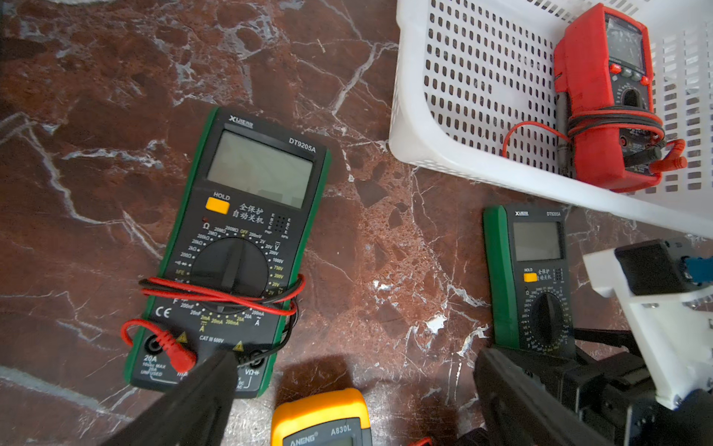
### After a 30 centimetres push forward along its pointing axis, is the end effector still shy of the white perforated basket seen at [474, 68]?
No.

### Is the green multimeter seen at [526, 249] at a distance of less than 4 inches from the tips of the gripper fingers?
No.

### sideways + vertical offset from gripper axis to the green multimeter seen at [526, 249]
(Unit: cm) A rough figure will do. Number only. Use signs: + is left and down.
-16, 4

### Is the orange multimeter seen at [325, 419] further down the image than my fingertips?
Yes.

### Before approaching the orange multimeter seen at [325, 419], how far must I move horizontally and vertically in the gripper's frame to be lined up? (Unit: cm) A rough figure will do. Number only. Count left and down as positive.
2, 10

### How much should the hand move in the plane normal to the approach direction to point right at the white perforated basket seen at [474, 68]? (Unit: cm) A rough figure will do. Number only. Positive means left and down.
-12, -10

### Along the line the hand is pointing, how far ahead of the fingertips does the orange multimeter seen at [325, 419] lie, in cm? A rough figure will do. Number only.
3

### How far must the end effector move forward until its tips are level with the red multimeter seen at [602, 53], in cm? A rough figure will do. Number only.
22

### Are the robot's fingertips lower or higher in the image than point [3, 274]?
Lower.

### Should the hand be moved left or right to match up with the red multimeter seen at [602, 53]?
right

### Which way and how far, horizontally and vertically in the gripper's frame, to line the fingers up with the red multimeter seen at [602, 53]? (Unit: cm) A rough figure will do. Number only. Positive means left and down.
-24, -12

